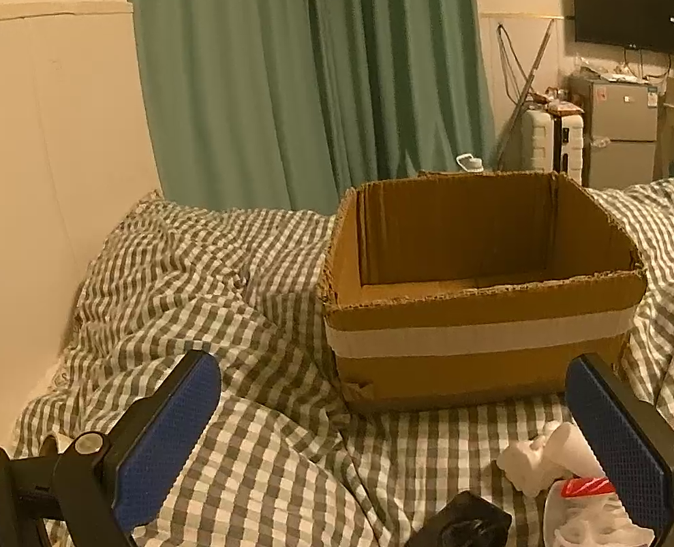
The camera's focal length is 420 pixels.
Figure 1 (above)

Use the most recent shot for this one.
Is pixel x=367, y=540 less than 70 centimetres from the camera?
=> Yes.
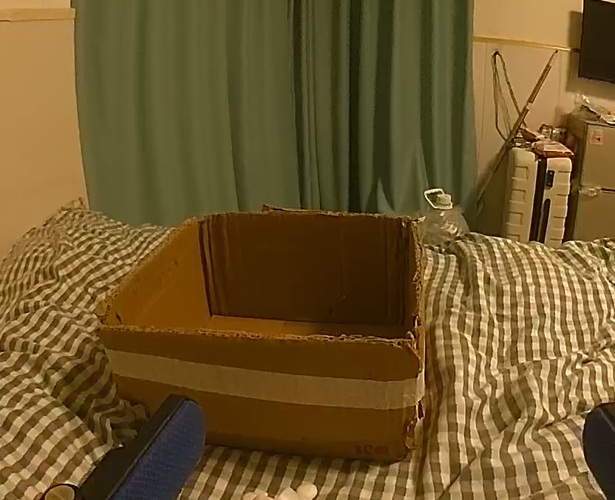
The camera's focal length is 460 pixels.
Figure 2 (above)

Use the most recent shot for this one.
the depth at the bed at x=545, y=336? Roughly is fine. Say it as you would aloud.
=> Forty-nine centimetres.
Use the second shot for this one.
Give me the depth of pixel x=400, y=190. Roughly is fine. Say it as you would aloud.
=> Two hundred thirty-four centimetres.
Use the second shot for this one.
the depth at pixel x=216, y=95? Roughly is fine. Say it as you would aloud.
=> One hundred sixty-five centimetres.
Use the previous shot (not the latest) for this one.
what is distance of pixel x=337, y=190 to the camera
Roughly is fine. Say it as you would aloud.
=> Two hundred fifty-eight centimetres.
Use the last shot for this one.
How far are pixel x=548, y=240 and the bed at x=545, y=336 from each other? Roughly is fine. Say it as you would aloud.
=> One hundred sixty centimetres.
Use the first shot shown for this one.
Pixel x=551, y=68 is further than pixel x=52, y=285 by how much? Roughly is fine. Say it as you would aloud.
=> One hundred thirty-four centimetres.
